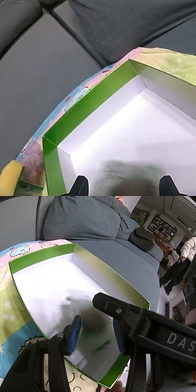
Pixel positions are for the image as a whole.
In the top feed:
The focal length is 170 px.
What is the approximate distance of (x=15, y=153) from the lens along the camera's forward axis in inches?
25.23

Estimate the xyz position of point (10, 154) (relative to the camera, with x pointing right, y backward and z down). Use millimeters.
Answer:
(-384, -639, 220)

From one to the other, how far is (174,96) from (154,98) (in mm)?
63

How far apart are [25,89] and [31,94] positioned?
0.101ft

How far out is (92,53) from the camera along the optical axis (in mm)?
640

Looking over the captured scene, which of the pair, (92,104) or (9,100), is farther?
(9,100)

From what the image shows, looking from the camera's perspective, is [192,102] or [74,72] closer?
[192,102]

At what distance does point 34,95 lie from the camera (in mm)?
624

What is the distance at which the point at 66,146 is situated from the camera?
0.984 ft

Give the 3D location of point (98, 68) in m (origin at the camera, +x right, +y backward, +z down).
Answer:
(0.000, -0.647, -0.113)

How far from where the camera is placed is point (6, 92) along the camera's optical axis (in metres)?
0.605

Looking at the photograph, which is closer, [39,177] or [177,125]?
[177,125]

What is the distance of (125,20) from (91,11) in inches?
3.86

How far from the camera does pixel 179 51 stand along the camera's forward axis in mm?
359

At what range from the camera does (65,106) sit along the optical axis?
1.777 ft

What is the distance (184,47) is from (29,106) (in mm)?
558

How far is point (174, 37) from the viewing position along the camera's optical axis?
42.8 centimetres

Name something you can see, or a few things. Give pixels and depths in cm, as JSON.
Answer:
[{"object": "box", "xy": [53, 168], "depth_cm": 22.6}, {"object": "yellow sponge", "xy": [8, 179], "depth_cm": 24.7}]
